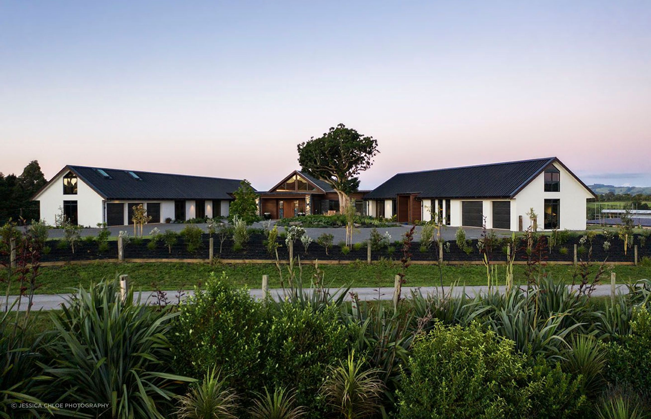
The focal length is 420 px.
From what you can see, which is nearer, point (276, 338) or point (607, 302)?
point (276, 338)

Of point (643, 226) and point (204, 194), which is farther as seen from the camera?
point (204, 194)

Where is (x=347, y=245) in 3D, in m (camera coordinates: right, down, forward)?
(0.96, 1.59, 18.62)

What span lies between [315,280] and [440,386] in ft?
7.81

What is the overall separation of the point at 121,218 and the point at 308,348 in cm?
3428

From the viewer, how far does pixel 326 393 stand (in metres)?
4.25

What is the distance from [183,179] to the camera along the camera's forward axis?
149ft

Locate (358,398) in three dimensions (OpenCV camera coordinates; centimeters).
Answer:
(34, 194, 427)

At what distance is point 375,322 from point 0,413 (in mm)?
3852

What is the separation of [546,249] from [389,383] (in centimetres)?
1736

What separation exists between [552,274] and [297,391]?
1265 cm

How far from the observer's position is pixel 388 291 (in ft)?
39.1

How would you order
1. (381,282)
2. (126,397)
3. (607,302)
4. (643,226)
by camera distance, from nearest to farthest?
(126,397)
(607,302)
(381,282)
(643,226)

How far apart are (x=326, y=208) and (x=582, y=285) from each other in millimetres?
44252

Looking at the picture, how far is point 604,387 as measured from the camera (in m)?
5.04

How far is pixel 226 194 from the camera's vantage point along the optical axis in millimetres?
47906

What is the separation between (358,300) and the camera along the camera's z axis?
549cm

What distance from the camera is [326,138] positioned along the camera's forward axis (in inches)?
1817

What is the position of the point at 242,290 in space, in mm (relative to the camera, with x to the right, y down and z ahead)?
(-956, 943, 4824)

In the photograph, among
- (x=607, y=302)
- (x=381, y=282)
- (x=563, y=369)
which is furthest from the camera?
(x=381, y=282)

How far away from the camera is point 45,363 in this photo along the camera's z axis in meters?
4.52

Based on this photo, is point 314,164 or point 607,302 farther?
point 314,164

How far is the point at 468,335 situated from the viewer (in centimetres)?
434
